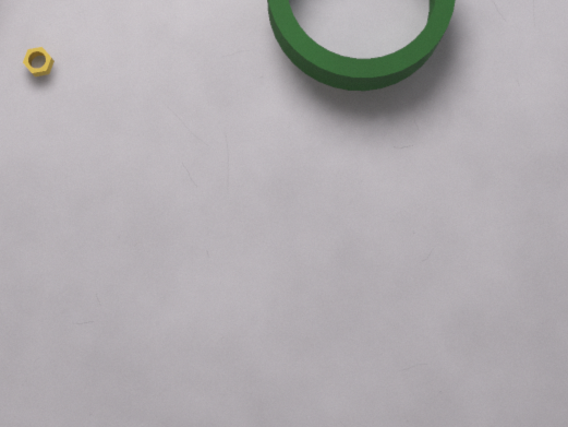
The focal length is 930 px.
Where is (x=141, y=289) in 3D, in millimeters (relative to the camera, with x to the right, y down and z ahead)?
(-72, 38, 470)

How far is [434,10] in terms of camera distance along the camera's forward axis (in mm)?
467

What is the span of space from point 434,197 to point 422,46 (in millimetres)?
77

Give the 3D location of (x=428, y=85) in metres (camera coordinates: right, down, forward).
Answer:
(0.076, -0.067, 0.487)

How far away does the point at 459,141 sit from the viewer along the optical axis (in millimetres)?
482

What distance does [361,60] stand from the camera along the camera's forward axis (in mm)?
463

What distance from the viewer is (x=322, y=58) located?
0.463 metres

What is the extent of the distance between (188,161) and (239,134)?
0.097 feet

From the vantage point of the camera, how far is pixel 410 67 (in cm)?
46.6

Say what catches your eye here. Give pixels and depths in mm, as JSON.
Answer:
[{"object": "nut", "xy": [34, 54], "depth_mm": 482}]

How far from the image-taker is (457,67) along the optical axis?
1.601 feet

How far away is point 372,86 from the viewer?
1.573 feet

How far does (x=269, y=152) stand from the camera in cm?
48.0
